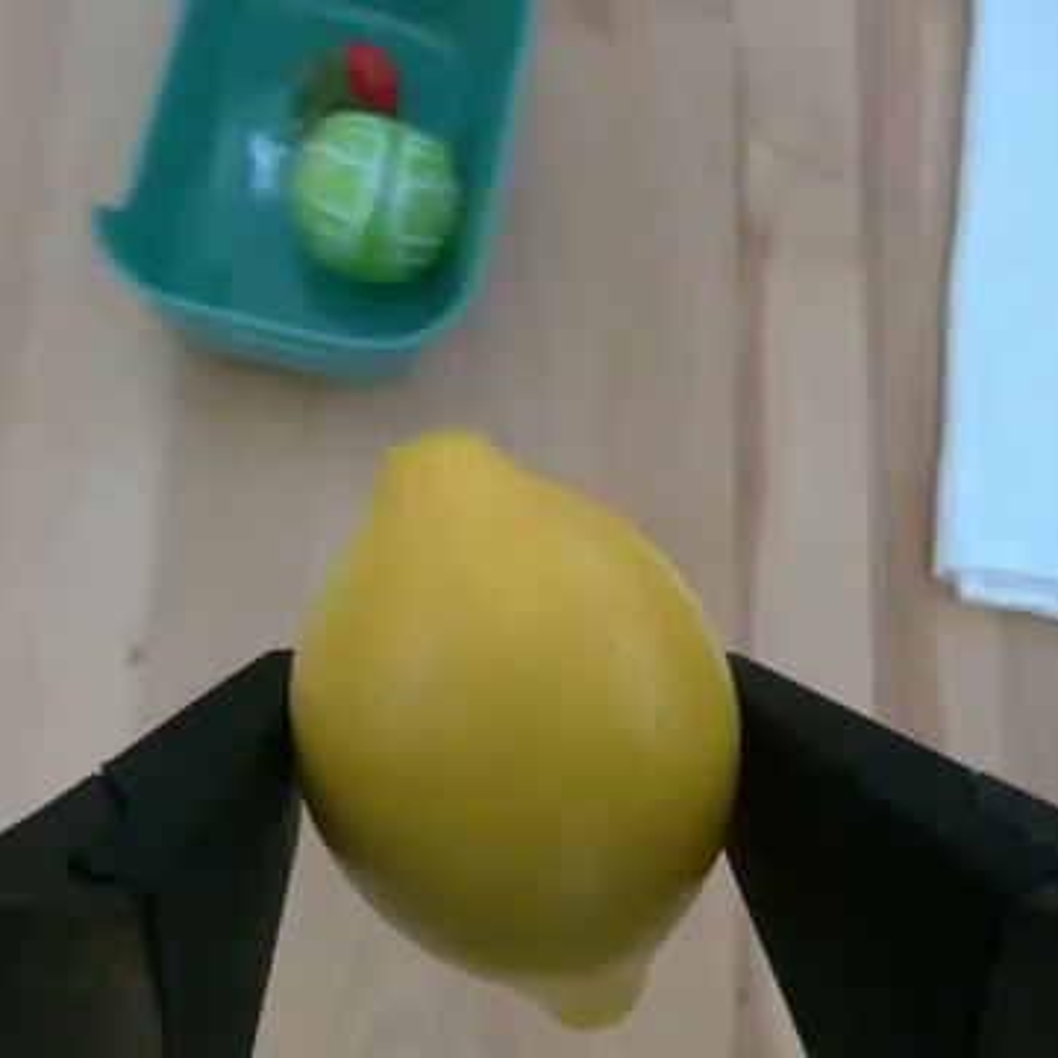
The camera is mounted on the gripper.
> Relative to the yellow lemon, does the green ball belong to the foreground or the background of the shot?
the background
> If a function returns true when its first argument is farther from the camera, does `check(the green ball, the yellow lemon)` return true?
yes
